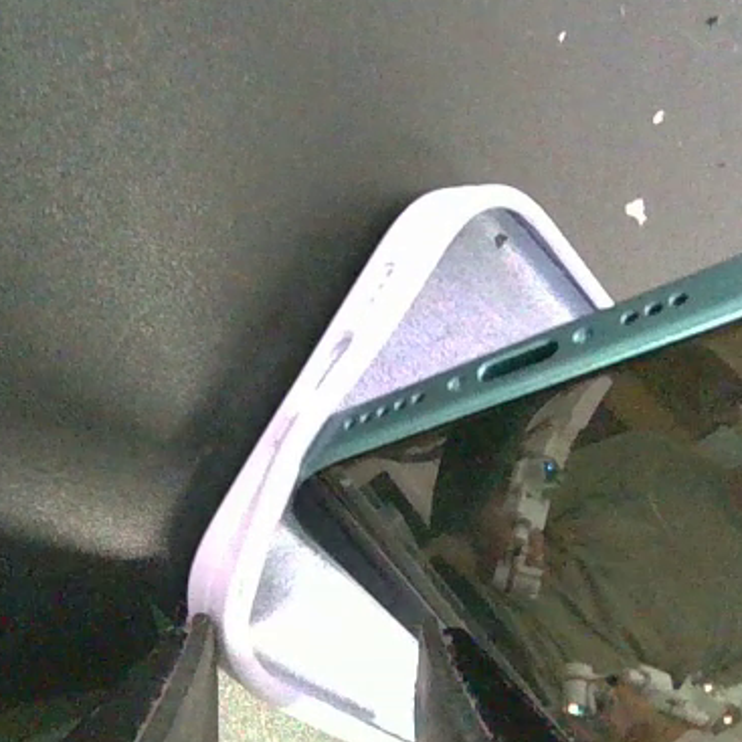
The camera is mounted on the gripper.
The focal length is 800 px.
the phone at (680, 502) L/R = right
